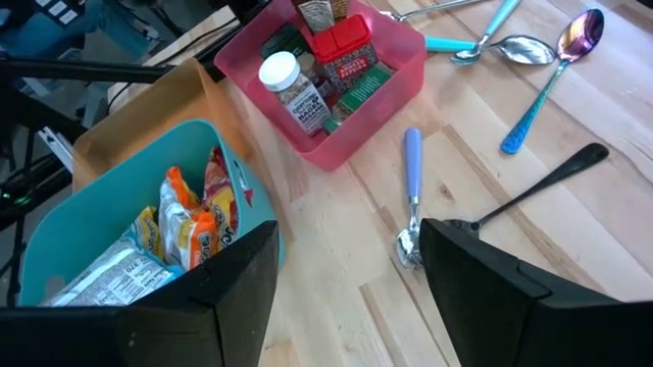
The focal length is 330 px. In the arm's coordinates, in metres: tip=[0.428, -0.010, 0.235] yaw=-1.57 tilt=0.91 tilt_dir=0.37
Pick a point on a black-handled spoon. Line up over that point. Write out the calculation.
Black-handled spoon: pixel (593, 153)
Where the gripper would land: (447, 307)
Error right in the picture ≈ 0.151 m
Error up in the picture ≈ 0.128 m
Picture right, in the arm's axes = (cos(yaw), sin(yaw)) = (cos(-1.57), sin(-1.57)) = (0.001, -1.000)
Picture up, in the arm's axes = (-sin(yaw), cos(yaw)) = (1.000, 0.001)
Move = error right · picture right + error up · picture up = 0.151 · (0.001, -1.000) + 0.128 · (1.000, 0.001) = (0.128, -0.151) m
New position = tip + move = (0.428, -0.010) + (0.128, -0.151) = (0.556, -0.161) m
Distance to move = √(0.128² + (-0.151)²) = 0.198 m
Already lined up (within 0.02 m)? 0.198 ≥ 0.02, so no
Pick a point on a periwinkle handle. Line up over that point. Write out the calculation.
Periwinkle handle: pixel (413, 134)
Where the gripper would land: (447, 307)
Error right in the picture ≈ -0.006 m
Error up in the picture ≈ 0.184 m
Picture right, in the arm's axes = (cos(yaw), sin(yaw)) = (cos(-1.57), sin(-1.57)) = (0.001, -1.000)
Picture up, in the arm's axes = (-sin(yaw), cos(yaw)) = (1.000, 0.001)
Move = error right · picture right + error up · picture up = -0.006 · (0.001, -1.000) + 0.184 · (1.000, 0.001) = (0.184, 0.006) m
New position = tip + move = (0.428, -0.010) + (0.184, 0.006) = (0.612, -0.004) m
Distance to move = √(0.184² + 0.006²) = 0.184 m
Already lined up (within 0.02 m)? 0.184 ≥ 0.02, so no
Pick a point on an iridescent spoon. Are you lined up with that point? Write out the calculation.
Iridescent spoon: pixel (579, 40)
Where the gripper would land: (447, 307)
Error right in the picture ≈ 0.173 m
Error up in the picture ≈ 0.251 m
Picture right, in the arm's axes = (cos(yaw), sin(yaw)) = (cos(-1.57), sin(-1.57)) = (0.001, -1.000)
Picture up, in the arm's axes = (-sin(yaw), cos(yaw)) = (1.000, 0.001)
Move = error right · picture right + error up · picture up = 0.173 · (0.001, -1.000) + 0.251 · (1.000, 0.001) = (0.251, -0.173) m
New position = tip + move = (0.428, -0.010) + (0.251, -0.173) = (0.679, -0.183) m
Distance to move = √(0.251² + (-0.173)²) = 0.305 m
Lined up (within 0.02 m)? 0.305 ≥ 0.02, so no
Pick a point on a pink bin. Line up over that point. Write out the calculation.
Pink bin: pixel (324, 149)
Where the gripper would land: (447, 307)
Error right in the picture ≈ -0.093 m
Error up in the picture ≈ 0.158 m
Picture right, in the arm's axes = (cos(yaw), sin(yaw)) = (cos(-1.57), sin(-1.57)) = (0.001, -1.000)
Picture up, in the arm's axes = (-sin(yaw), cos(yaw)) = (1.000, 0.001)
Move = error right · picture right + error up · picture up = -0.093 · (0.001, -1.000) + 0.158 · (1.000, 0.001) = (0.158, 0.093) m
New position = tip + move = (0.428, -0.010) + (0.158, 0.093) = (0.586, 0.083) m
Distance to move = √(0.158² + 0.093²) = 0.183 m
Already lined up (within 0.02 m)? 0.183 ≥ 0.02, so no
